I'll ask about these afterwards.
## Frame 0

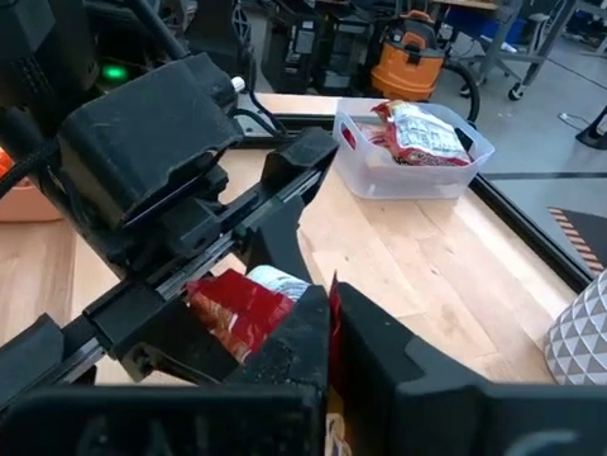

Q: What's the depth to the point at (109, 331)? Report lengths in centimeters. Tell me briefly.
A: The depth is 13.7 cm.
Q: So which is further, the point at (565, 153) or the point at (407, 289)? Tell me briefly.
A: The point at (565, 153), I'd say.
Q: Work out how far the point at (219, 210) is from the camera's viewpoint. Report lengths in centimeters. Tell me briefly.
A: The camera is 17.9 cm from the point at (219, 210).
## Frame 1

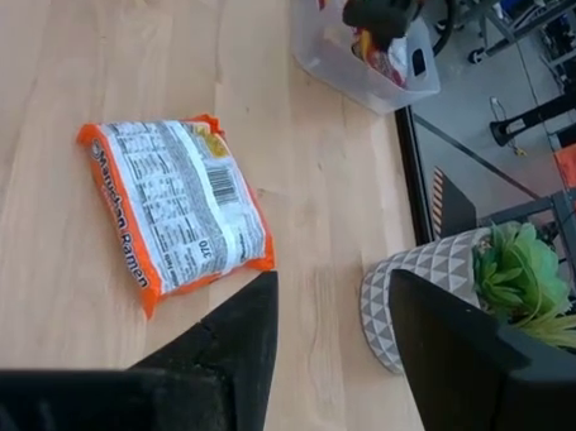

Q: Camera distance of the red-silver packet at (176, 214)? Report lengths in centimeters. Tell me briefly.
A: Roughly 28.1 cm from the viewpoint.
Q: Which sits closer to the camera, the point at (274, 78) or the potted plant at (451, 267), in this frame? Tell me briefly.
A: The potted plant at (451, 267) is closer.
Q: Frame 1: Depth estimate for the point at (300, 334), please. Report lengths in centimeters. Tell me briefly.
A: It's about 35.8 cm away.
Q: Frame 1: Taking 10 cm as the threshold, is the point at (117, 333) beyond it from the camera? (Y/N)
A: Y.
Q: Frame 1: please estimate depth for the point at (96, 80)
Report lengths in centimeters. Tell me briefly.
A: 30.7 cm from the camera.
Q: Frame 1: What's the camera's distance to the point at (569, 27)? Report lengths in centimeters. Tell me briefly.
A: 443.6 cm, roughly.
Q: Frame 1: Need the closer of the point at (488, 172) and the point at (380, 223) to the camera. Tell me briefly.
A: The point at (380, 223) is closer.
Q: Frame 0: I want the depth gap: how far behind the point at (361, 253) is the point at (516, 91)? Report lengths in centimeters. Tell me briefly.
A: The point at (516, 91) is 321.1 cm farther back.
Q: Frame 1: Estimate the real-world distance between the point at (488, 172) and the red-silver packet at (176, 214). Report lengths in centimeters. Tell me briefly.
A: The distance is about 330.0 cm.
